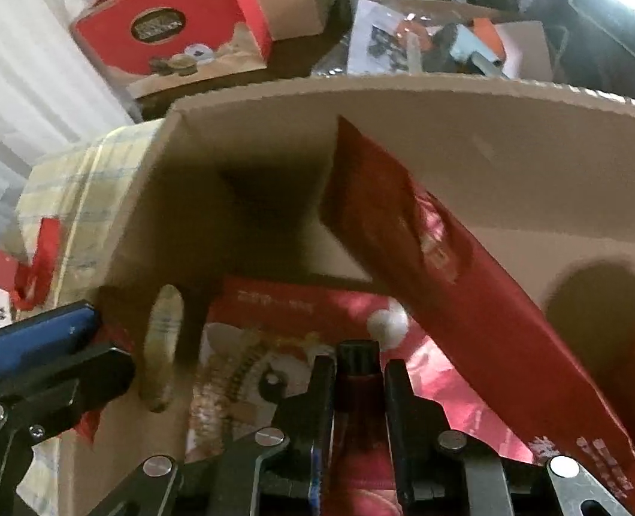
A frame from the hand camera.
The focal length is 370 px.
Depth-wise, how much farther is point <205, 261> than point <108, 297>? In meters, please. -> ~0.063m.
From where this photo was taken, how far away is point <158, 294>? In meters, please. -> ~0.171m.
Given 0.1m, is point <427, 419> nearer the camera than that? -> Yes.
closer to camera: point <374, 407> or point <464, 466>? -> Point <464, 466>.
